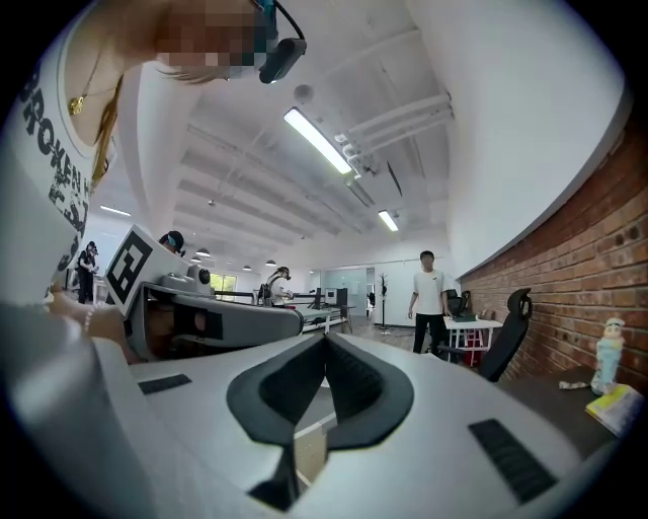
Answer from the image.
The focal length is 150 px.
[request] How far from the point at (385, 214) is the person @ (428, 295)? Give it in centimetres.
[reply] Approx. 206.3 centimetres
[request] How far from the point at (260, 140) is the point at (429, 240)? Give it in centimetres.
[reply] Approx. 502.2 centimetres
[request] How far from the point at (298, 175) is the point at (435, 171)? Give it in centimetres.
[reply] Approx. 273.0 centimetres
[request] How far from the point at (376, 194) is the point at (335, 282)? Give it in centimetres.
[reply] Approx. 377.7 centimetres
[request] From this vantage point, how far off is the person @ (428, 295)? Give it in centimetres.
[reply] Approx. 196.4 centimetres
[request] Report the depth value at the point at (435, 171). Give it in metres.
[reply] Approx. 2.191 metres
